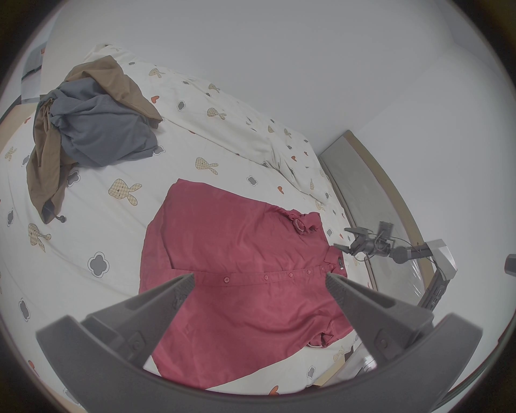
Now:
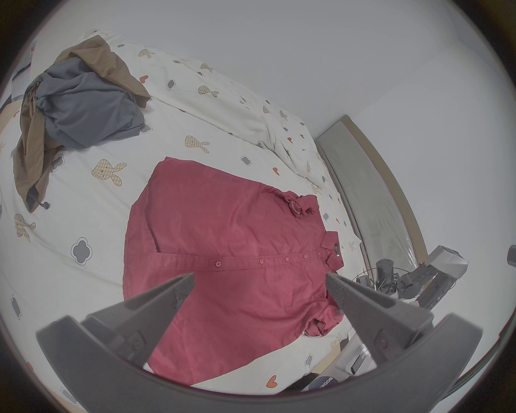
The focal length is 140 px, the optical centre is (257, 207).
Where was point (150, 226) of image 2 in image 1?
[165, 244]
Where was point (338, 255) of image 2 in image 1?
[341, 268]
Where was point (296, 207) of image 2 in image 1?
[299, 225]
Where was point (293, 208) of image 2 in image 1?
[297, 226]
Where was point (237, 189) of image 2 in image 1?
[244, 209]
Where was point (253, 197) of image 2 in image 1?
[258, 216]
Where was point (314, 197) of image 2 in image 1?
[317, 214]
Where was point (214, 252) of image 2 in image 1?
[223, 269]
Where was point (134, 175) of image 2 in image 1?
[149, 195]
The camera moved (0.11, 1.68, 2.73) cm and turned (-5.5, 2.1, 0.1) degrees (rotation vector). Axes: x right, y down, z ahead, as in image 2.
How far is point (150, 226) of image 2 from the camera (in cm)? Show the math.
Match in image 1: (165, 244)
Lens distortion: too large to triangulate
Depth ≈ 21.2 cm
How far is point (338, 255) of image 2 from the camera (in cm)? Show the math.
Match in image 1: (341, 268)
Lens distortion: too large to triangulate
Depth ≈ 54.0 cm
